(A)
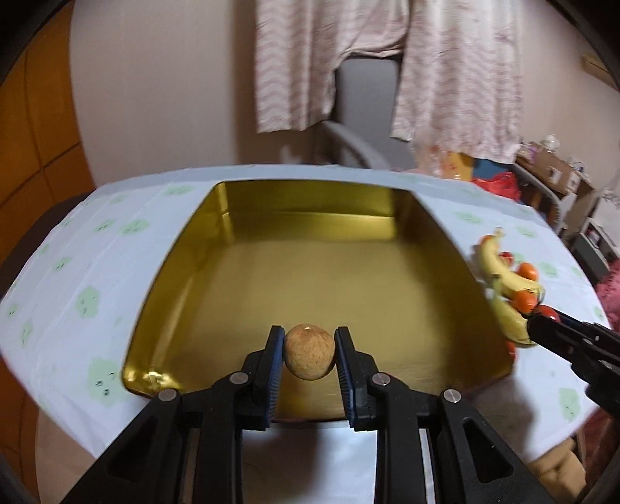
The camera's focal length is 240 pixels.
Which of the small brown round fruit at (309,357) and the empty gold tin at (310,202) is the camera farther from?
The empty gold tin.
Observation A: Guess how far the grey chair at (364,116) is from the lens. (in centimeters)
Around 83.3 cm.
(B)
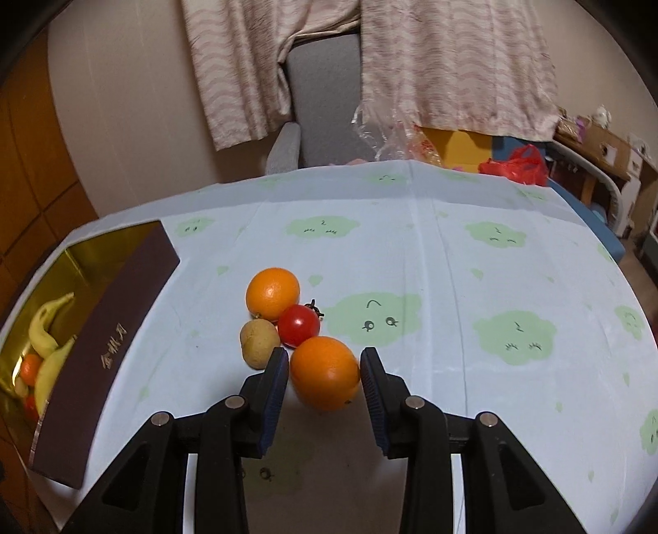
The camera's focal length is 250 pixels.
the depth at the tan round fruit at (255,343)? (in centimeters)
Around 13.9 cm.
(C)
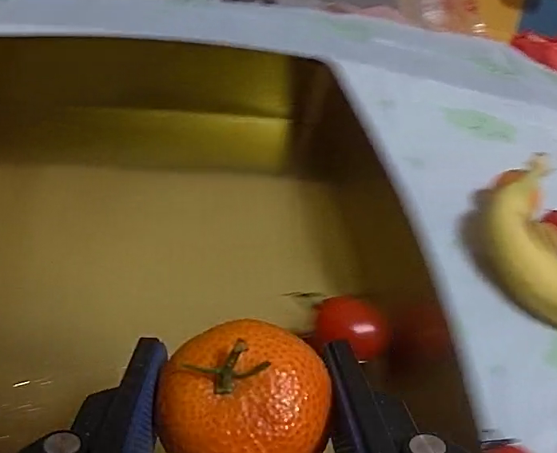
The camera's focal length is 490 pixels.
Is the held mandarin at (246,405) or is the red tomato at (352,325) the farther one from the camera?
The red tomato.
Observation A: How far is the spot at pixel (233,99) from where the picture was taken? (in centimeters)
Around 91.3 cm.
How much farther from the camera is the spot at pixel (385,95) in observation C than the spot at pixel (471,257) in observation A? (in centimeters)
9.0 cm.
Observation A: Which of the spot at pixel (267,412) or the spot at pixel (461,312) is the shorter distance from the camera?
The spot at pixel (267,412).
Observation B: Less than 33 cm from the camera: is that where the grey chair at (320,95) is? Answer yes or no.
No.
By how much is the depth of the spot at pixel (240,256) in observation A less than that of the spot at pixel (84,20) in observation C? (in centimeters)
11.0 cm.
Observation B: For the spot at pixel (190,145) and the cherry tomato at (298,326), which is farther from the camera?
The spot at pixel (190,145).
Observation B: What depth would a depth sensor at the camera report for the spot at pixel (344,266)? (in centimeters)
Around 20.4 cm.
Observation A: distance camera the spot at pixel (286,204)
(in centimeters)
Around 32.7 cm.
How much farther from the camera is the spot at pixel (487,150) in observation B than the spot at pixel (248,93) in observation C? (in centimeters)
44.1 cm.
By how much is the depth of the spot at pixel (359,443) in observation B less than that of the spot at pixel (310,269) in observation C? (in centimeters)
13.0 cm.
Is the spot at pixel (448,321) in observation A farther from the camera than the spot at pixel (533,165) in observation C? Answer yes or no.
No.
